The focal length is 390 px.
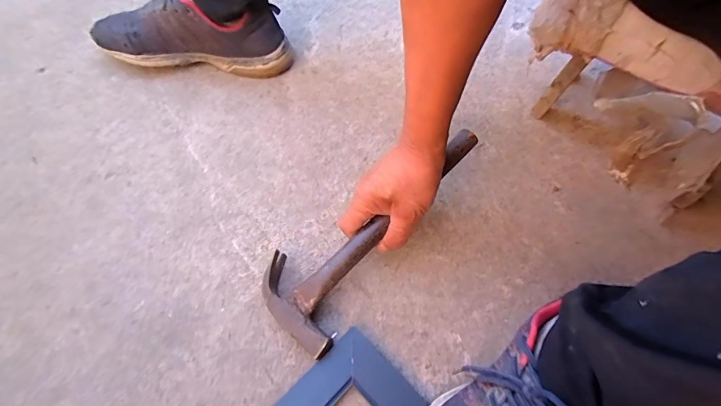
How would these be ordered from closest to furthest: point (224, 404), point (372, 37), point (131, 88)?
point (224, 404) < point (131, 88) < point (372, 37)

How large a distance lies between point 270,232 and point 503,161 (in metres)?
0.335

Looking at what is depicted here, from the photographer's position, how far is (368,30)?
0.663 m

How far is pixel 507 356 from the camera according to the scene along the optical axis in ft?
1.192

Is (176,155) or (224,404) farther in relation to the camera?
(176,155)

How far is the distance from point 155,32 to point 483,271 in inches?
21.42

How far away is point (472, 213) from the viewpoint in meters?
0.513

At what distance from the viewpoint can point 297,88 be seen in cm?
59.2

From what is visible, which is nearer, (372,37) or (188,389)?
(188,389)

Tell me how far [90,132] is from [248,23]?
0.864 ft

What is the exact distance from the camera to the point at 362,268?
1.546ft

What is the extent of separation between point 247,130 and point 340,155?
13.6cm

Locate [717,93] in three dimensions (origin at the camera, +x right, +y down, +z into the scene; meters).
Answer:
(0.366, -0.112, 0.403)

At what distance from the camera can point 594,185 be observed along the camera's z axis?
54.1 cm

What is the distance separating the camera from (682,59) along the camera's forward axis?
40.6 centimetres

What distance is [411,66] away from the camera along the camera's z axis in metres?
0.355

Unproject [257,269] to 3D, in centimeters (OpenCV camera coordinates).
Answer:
(-12.1, 7.8, 46.4)

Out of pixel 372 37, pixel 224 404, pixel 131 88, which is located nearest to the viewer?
pixel 224 404

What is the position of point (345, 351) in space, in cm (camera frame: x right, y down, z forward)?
(-1.6, 15.7, 41.6)

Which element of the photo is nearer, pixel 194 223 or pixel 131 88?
pixel 194 223

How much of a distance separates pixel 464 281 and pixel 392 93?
30.3cm

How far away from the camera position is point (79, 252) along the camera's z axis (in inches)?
18.11

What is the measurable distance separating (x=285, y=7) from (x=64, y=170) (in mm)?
423
